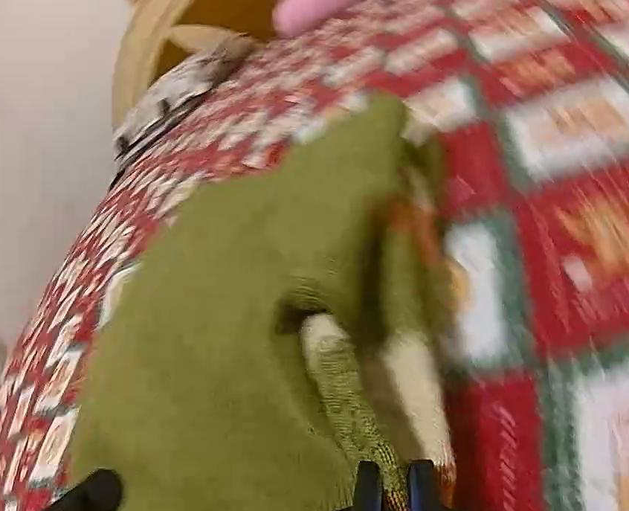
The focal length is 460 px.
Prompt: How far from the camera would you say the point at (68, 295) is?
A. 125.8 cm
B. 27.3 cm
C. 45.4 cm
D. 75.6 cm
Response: D. 75.6 cm

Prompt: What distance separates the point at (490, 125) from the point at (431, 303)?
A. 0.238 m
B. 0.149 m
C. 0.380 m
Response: B. 0.149 m

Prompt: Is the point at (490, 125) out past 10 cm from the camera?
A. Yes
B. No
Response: A. Yes

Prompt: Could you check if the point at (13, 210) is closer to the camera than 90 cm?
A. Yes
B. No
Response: B. No

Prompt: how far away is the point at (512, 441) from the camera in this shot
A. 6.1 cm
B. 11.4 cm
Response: B. 11.4 cm

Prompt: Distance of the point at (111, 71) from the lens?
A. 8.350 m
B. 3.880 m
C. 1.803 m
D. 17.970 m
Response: C. 1.803 m

